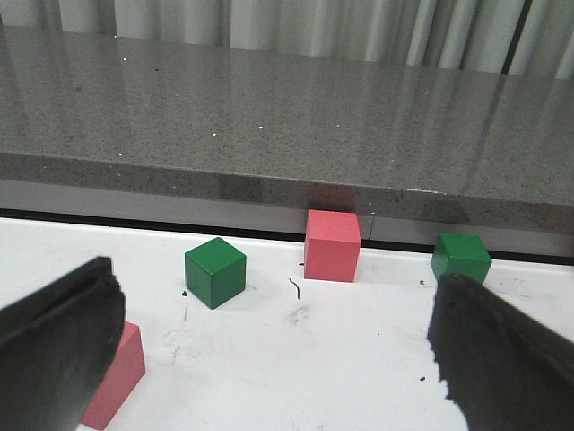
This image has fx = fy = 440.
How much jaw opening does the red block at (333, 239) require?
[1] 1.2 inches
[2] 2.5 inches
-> [2]
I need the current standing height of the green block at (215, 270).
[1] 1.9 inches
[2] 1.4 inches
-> [1]
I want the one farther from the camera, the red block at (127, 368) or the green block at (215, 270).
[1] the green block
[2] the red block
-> [1]
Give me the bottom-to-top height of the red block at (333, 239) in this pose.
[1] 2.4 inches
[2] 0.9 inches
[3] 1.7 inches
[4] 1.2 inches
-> [1]
